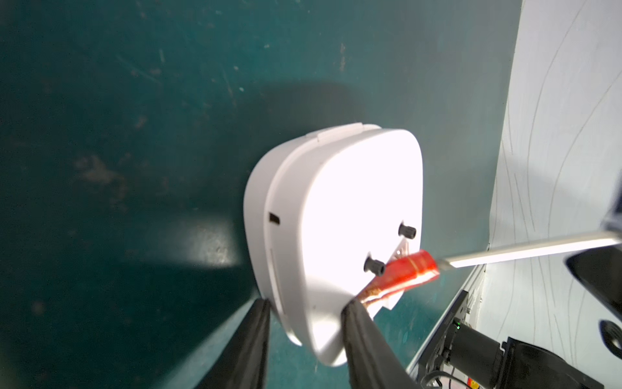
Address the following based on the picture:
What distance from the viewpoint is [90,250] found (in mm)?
62

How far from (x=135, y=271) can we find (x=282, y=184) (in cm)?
5.4

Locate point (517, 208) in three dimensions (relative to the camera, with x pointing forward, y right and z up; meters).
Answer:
(0.485, 0.468, -0.040)

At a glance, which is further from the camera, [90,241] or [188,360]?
[188,360]

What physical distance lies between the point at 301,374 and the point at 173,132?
143mm

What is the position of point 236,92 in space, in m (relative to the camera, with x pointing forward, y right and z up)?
(0.082, -0.027, 0.034)

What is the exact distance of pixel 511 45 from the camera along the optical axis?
38.6 centimetres

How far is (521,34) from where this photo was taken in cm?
41.3

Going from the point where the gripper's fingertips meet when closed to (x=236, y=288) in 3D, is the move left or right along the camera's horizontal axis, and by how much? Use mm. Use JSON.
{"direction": "left", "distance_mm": 31}

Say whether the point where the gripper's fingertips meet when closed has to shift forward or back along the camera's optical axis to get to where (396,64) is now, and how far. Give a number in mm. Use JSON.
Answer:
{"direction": "forward", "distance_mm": 56}

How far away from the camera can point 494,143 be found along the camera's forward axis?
15.75 inches

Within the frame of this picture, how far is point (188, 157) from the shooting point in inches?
2.93

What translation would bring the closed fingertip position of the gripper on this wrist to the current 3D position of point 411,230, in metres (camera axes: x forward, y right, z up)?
(0.012, 0.051, 0.032)

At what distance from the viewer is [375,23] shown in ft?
0.43

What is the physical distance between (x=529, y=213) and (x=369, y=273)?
59.4 cm

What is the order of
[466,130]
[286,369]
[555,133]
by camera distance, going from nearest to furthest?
[286,369] < [466,130] < [555,133]

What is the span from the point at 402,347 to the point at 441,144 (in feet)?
0.70

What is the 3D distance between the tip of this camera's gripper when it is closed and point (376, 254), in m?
0.04

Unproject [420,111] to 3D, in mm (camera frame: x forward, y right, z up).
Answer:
(186, 96, 62)

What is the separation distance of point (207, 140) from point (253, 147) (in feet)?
0.06

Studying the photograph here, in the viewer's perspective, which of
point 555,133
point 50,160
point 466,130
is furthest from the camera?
point 555,133

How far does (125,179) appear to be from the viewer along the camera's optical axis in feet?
0.21

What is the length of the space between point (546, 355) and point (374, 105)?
39.6cm

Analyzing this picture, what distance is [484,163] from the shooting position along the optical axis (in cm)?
37.2

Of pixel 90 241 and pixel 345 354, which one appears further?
pixel 345 354

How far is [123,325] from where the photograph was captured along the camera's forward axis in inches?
2.74
